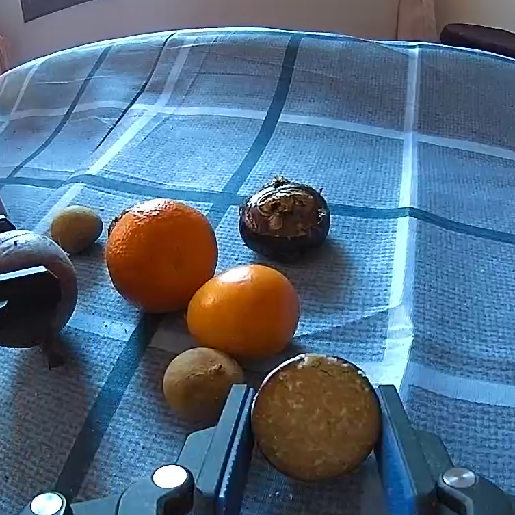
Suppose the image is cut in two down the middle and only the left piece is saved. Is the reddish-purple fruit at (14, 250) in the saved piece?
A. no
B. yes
B

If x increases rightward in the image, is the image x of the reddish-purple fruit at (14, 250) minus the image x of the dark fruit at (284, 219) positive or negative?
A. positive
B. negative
B

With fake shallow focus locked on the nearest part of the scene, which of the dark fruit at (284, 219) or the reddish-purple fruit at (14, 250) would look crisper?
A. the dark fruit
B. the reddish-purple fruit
B

